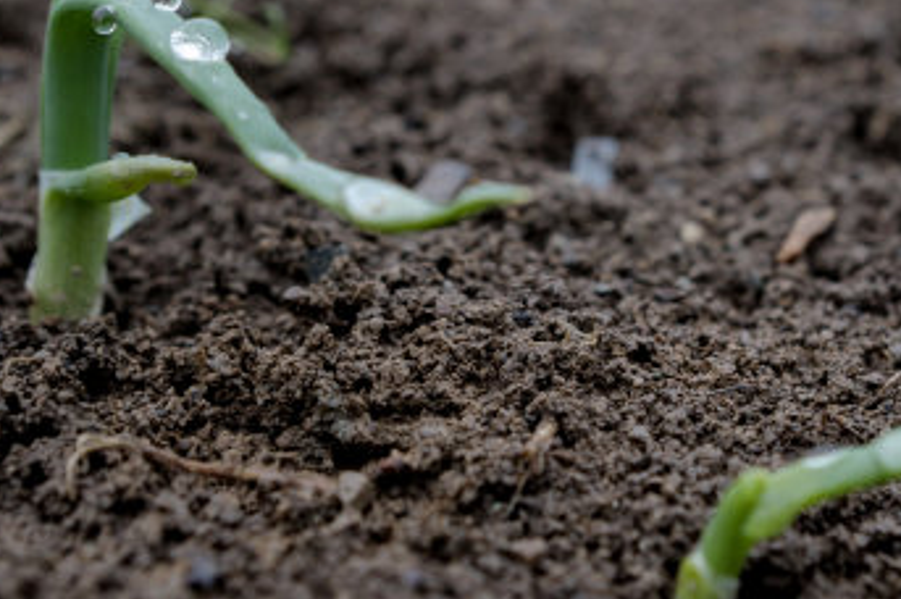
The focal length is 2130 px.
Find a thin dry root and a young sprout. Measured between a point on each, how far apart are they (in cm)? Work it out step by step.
Thin dry root: at (193, 466), depth ≈ 27.6 cm
Young sprout: at (203, 43), depth ≈ 26.6 cm
Difference across the image ≈ 5.5 cm
Depth difference = 27.6 - 26.6 = 1.0 cm
Straight-line distance = √(difference across the image² + depth difference²) = √(5.5² + 1.0²) = 5.6 cm
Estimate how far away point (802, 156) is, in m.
0.347
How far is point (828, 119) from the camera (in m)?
0.357
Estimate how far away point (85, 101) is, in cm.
28.0
